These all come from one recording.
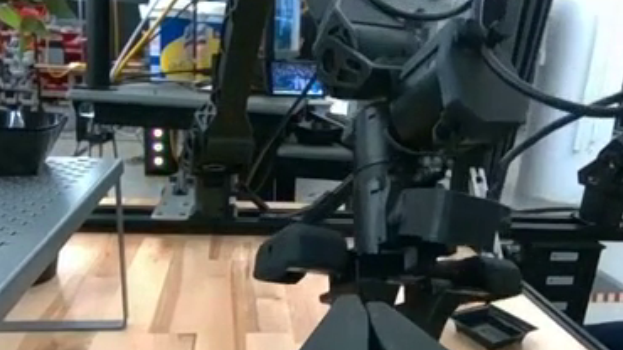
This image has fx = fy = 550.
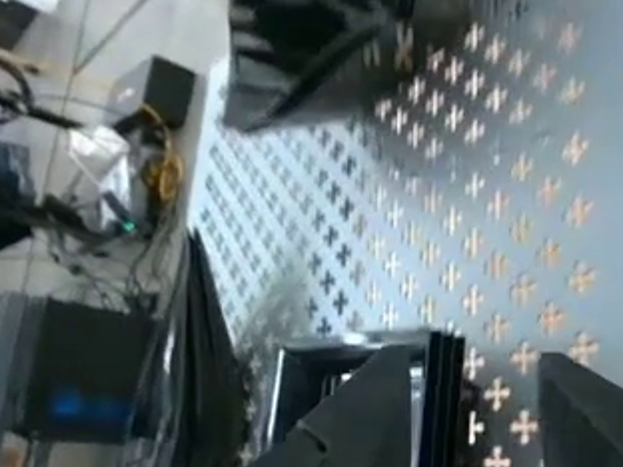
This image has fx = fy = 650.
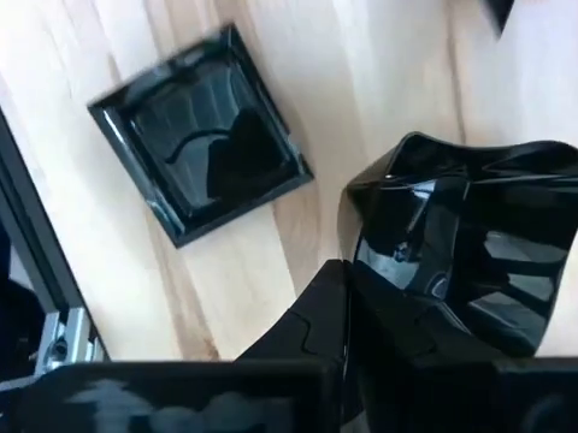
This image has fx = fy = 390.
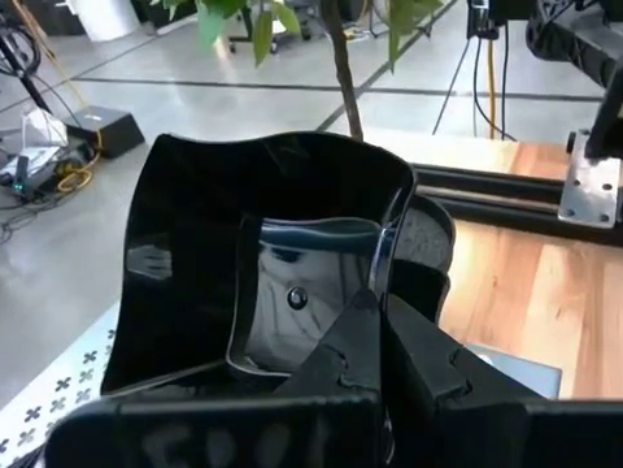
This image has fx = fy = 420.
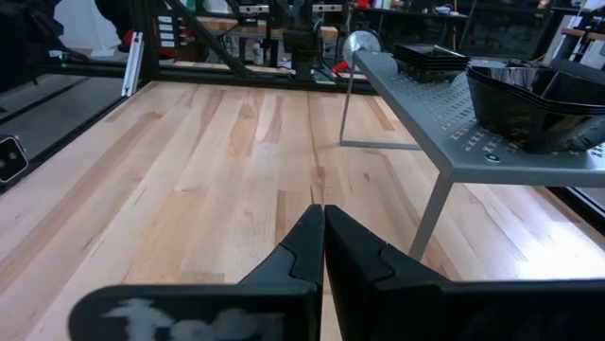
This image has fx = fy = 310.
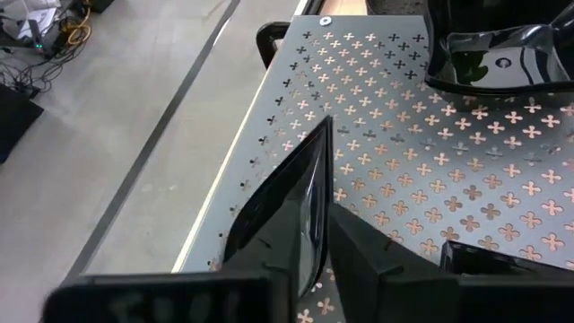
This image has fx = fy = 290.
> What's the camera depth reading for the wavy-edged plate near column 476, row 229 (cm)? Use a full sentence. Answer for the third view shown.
The scene depth at the wavy-edged plate near column 476, row 229 is 11.5 centimetres.
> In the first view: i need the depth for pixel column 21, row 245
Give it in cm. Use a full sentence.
The estimated depth of pixel column 21, row 245 from the camera is 27.7 centimetres.
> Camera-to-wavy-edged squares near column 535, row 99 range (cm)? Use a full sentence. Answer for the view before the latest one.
The distance between the lens and the wavy-edged squares near column 535, row 99 is 17.7 centimetres.
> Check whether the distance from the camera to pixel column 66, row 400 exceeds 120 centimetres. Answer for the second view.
Yes.
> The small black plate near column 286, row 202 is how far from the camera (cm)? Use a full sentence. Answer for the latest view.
The small black plate near column 286, row 202 lies at roughly 10.6 centimetres from the camera.
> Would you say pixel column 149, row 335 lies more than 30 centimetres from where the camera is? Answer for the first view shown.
Yes.
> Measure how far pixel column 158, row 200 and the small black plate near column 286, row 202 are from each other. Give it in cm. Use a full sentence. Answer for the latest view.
Going straight from pixel column 158, row 200 to the small black plate near column 286, row 202 covers 144.5 centimetres.
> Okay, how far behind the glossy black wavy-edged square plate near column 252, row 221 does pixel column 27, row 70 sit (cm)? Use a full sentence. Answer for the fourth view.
Along the optical axis, pixel column 27, row 70 is offset behind the glossy black wavy-edged square plate near column 252, row 221 by 244.0 centimetres.
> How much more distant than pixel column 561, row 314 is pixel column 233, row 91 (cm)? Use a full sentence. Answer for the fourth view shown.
From the viewpoint, pixel column 233, row 91 is farther than pixel column 561, row 314 by approximately 282.8 centimetres.
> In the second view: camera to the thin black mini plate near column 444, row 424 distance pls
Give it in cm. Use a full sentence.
The distance from the camera to the thin black mini plate near column 444, row 424 comes out to 14.2 centimetres.
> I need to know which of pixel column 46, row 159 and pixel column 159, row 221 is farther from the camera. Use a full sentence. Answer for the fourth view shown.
Measured from the camera, the farther of pixel column 46, row 159 and pixel column 159, row 221 is pixel column 46, row 159.
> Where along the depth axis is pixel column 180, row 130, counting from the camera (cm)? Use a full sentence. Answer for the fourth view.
Along the camera's viewing axis, pixel column 180, row 130 is 288.3 centimetres out.
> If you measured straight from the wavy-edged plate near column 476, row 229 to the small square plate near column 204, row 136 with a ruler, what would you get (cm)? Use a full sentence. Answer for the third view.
The real-world distance between the wavy-edged plate near column 476, row 229 and the small square plate near column 204, row 136 is approximately 10.4 centimetres.
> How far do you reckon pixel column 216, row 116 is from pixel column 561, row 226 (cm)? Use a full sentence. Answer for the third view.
Pixel column 216, row 116 and pixel column 561, row 226 are 12.4 centimetres apart.
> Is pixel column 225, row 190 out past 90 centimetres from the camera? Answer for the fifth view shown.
No.
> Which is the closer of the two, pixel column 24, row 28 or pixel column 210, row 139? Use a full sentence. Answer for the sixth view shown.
Comparing pixel column 24, row 28 and pixel column 210, row 139, the smaller distance from the camera belongs to pixel column 210, row 139.
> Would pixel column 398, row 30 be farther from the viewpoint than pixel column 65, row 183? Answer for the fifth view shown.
Yes.
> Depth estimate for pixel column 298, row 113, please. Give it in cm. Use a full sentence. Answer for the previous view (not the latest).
The distance from the camera to pixel column 298, row 113 is 63.4 centimetres.
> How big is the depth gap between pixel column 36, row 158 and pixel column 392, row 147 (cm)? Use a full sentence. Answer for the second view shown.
The distance from the camera to pixel column 36, row 158 exceeds that to pixel column 392, row 147 by 313.6 centimetres.
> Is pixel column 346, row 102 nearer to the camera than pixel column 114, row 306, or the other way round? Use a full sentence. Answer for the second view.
Checking pixel column 114, row 306 against pixel column 346, row 102, the one with less depth is pixel column 346, row 102.
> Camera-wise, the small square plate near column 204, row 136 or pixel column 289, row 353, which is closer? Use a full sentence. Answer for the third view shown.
The nearer to the camera, of the small square plate near column 204, row 136 and pixel column 289, row 353, is pixel column 289, row 353.
